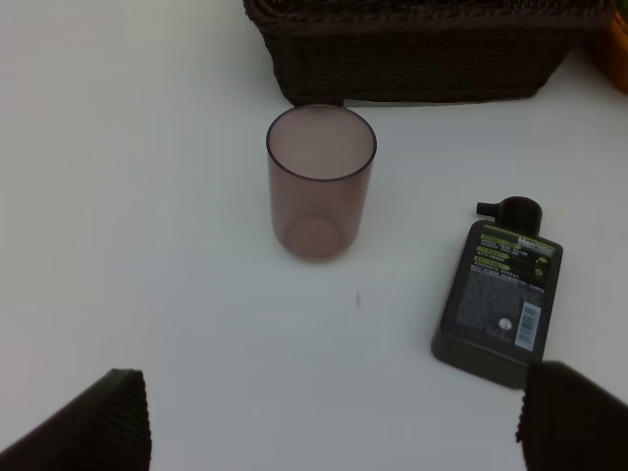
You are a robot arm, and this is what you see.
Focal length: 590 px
Query: Judging by the image, how wide do you think the cup is? In cm, please. Leave out the unit.
Result: 6.3
Query: Let me know the length of the cup. In cm, please. Leave out the unit.
Result: 10.7
Query: Where along the depth axis is the cup, counting from the camera? In cm, please. Leave out the unit.
Result: 41.3
Query: depth from camera for the dark brown basket
In cm, please. Leave out the unit.
Result: 47.6
